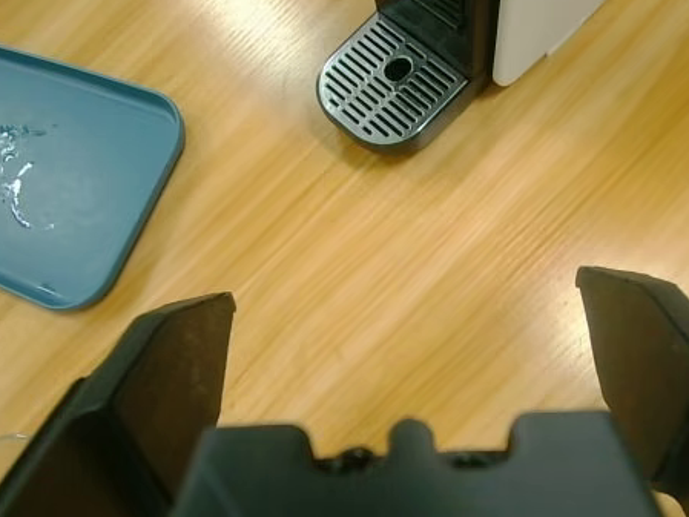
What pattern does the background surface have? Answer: It has a light, streaky wood-grain pattern.
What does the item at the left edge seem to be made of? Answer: It seems to be made of smooth plastic.
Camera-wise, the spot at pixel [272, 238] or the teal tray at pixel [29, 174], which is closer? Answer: the spot at pixel [272, 238]
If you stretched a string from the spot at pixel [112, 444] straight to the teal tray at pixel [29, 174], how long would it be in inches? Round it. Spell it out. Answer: fifteen inches
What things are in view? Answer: A blue tray, part of a machine with a slotted drip grate, a tabletop, and dark gripper jaws
